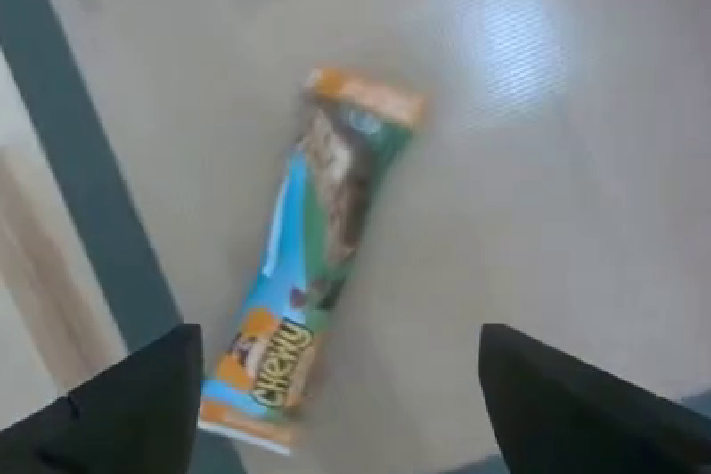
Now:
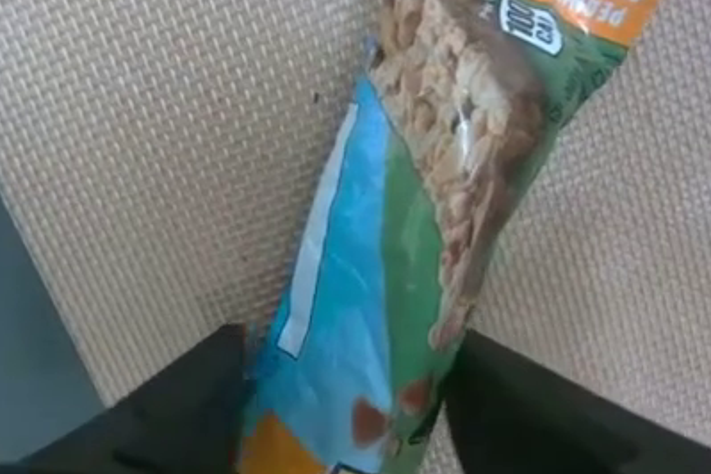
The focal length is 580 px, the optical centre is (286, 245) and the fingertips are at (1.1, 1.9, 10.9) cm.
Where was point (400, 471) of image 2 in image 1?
[313, 323]
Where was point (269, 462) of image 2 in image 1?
[254, 324]
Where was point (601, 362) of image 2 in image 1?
[410, 273]
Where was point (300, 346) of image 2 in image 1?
[272, 272]
